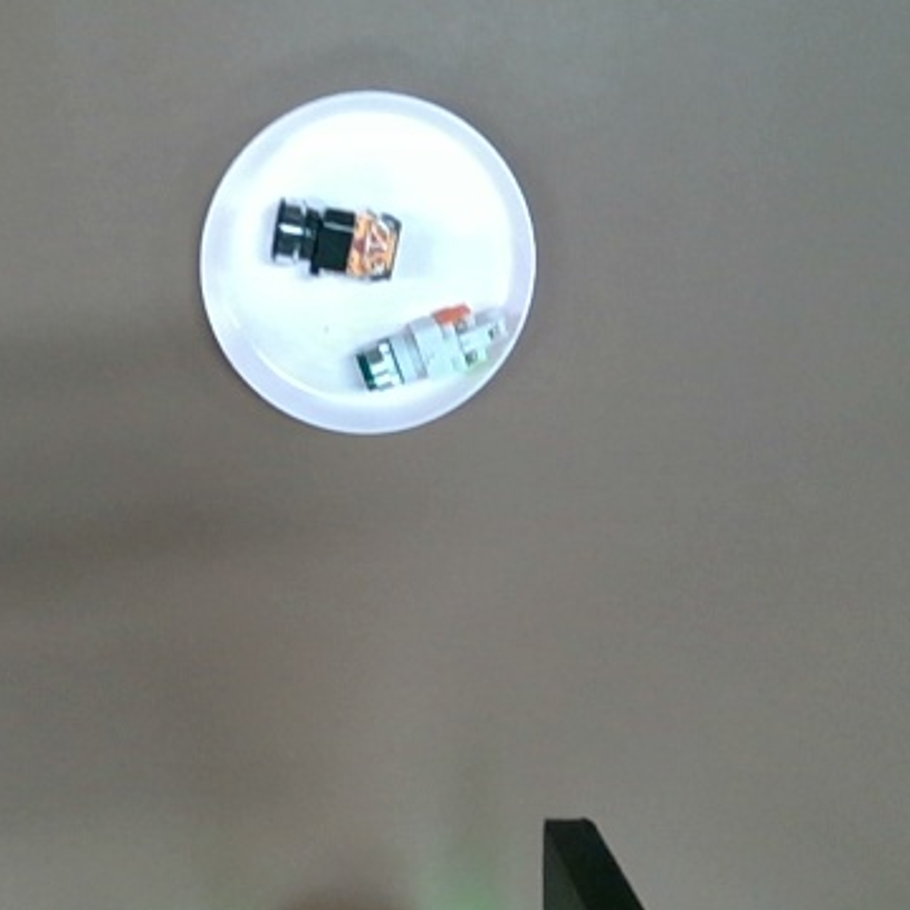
[request] The distance from the gripper fingertips to the white plate at [395, 152] is what?
[reply] 43.9 cm
